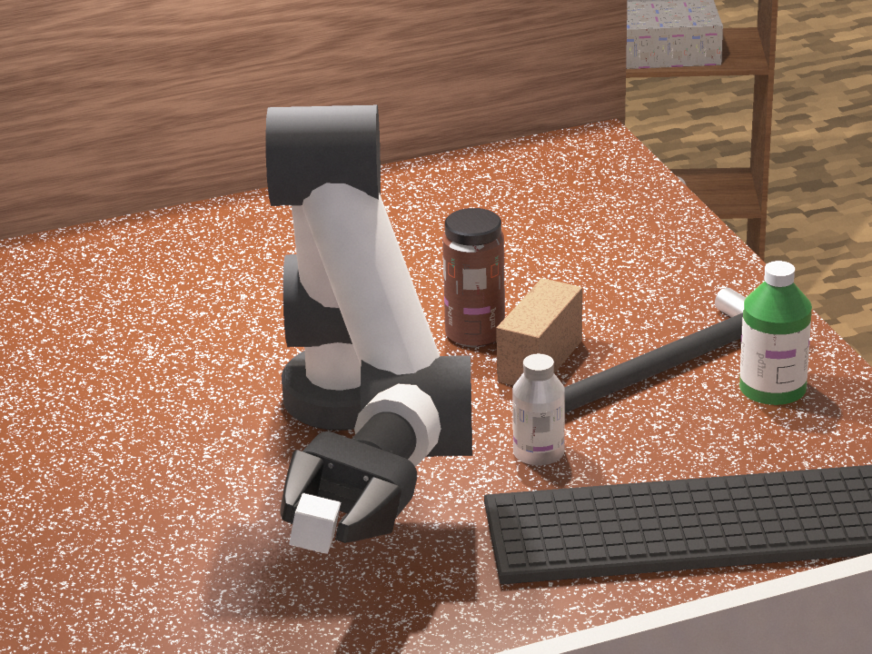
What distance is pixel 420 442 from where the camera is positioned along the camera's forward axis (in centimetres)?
216.6

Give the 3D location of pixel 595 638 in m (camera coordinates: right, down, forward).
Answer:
(0.130, 0.254, 1.915)

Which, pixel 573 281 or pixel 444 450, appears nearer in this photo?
pixel 444 450

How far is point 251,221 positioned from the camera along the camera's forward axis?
110.63 inches

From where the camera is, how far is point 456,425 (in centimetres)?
219.1

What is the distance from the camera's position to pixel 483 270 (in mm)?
2498

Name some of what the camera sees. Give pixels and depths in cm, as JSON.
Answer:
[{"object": "jar", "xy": [473, 276], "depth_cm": 250.0}, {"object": "keyboard", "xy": [681, 524], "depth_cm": 223.9}]

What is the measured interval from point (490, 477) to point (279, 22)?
71.4 cm

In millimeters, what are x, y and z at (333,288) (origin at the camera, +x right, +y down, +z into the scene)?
(-97, -37, 2232)

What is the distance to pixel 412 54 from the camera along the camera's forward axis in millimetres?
2866

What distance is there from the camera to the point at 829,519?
2.24 meters

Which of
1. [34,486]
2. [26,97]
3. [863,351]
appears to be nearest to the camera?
[34,486]

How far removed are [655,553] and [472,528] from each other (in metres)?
0.18

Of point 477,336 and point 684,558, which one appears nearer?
point 684,558

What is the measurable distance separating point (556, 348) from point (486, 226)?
149mm

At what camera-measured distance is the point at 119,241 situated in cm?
277.6

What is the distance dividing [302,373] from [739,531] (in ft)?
1.65

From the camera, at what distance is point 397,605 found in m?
2.17
